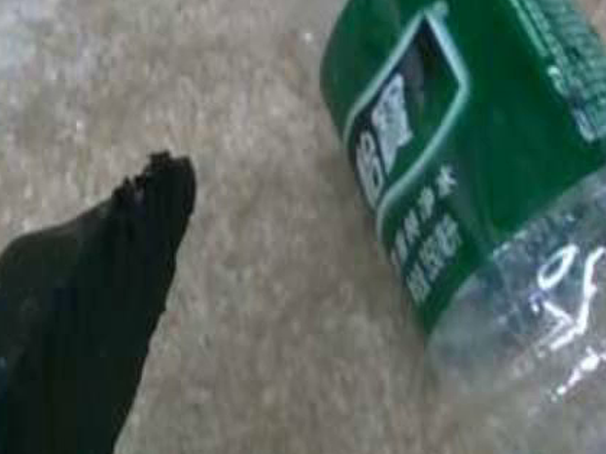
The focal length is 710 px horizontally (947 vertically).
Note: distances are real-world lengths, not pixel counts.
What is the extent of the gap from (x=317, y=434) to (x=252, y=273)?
0.109 feet

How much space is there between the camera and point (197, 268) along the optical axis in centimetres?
17.4

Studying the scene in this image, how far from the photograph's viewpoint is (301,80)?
19.6 cm

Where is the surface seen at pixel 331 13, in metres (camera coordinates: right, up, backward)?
(0.007, 0.035, -0.155)

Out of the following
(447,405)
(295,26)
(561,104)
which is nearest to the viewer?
(561,104)

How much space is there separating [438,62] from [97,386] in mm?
76

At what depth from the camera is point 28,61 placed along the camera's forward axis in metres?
0.191

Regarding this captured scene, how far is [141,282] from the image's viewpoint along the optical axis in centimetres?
10.7

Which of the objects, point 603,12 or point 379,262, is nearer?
point 379,262

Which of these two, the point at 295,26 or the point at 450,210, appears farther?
the point at 295,26

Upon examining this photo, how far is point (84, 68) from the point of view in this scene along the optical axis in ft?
0.629

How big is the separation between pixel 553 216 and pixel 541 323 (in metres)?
0.016

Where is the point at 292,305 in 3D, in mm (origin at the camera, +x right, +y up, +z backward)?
(-2, -14, -173)

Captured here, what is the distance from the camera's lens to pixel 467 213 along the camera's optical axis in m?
0.128

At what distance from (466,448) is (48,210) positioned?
0.106m

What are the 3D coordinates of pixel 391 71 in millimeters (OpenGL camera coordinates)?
(18, 24, -141)

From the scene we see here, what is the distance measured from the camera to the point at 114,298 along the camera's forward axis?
0.099 meters

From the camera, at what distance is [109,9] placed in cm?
19.9

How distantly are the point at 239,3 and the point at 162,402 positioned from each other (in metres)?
0.088

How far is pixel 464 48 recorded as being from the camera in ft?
0.435

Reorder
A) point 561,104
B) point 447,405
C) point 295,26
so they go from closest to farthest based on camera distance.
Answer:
point 561,104 → point 447,405 → point 295,26

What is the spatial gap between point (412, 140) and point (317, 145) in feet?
0.183
